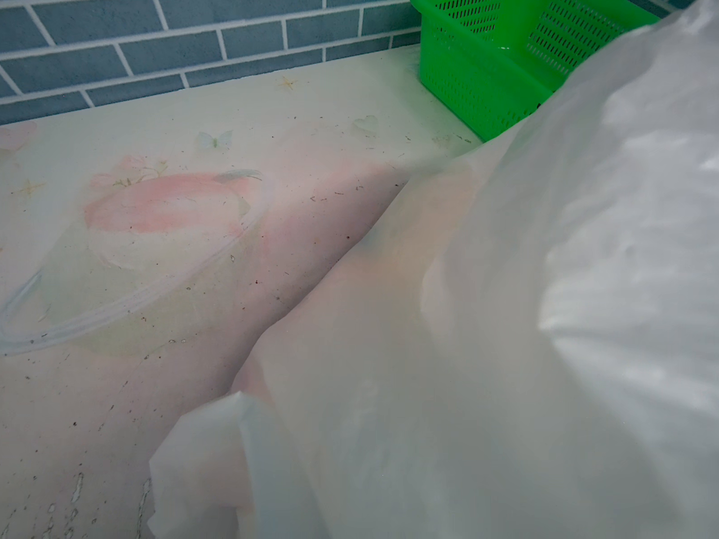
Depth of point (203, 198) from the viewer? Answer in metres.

I'd estimate 0.332 metres.

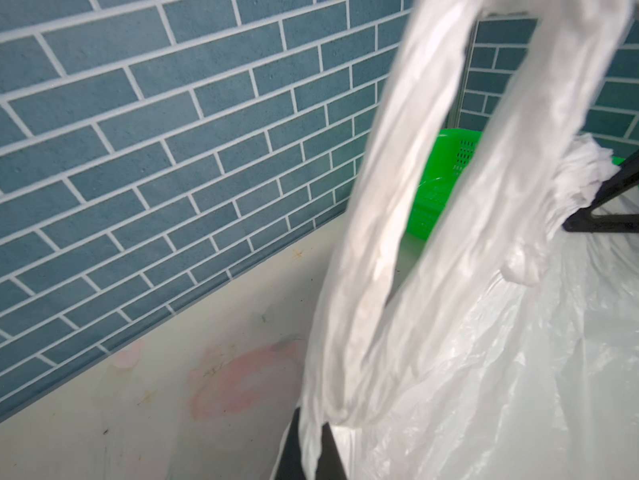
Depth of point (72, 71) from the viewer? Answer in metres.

I'd estimate 0.298 metres.

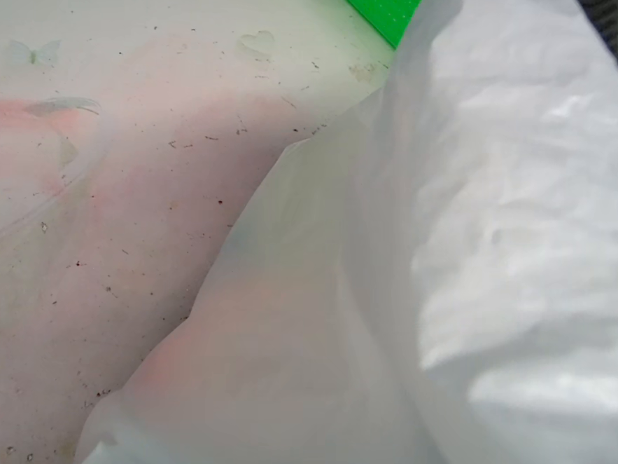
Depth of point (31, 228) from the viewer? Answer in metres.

I'd estimate 0.295 metres.

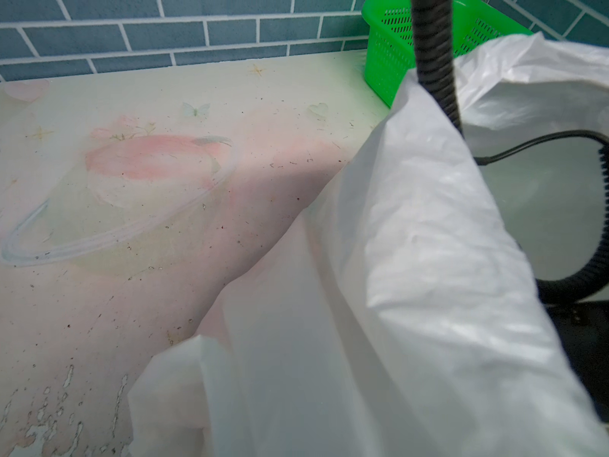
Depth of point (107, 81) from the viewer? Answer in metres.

I'd estimate 0.400 metres.

